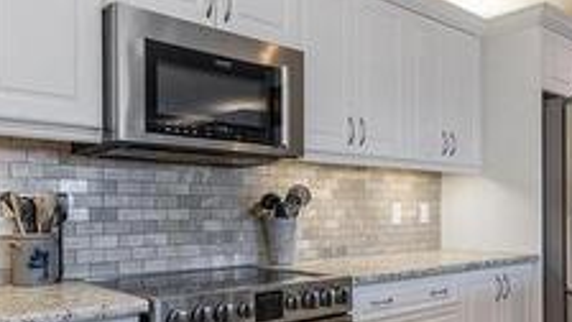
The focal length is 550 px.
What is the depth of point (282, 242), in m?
2.463
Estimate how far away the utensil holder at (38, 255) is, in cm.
177.1
